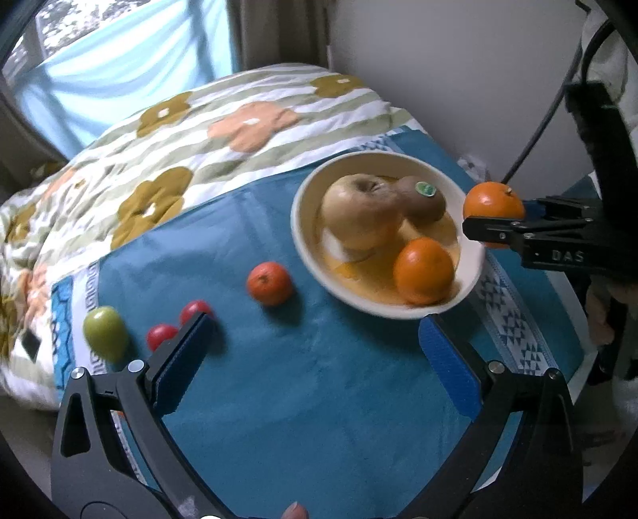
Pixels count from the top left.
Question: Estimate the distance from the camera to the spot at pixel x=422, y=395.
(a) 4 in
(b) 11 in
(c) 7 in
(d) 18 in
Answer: c

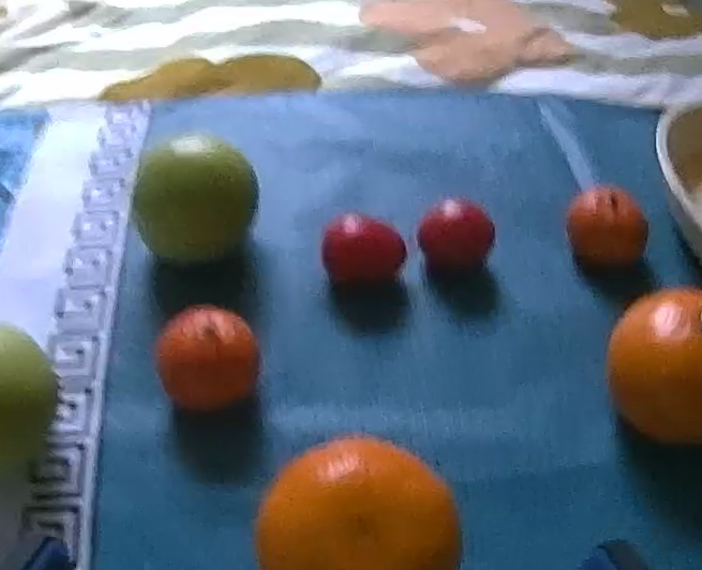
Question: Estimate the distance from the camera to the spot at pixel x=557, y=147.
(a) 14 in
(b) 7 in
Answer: a

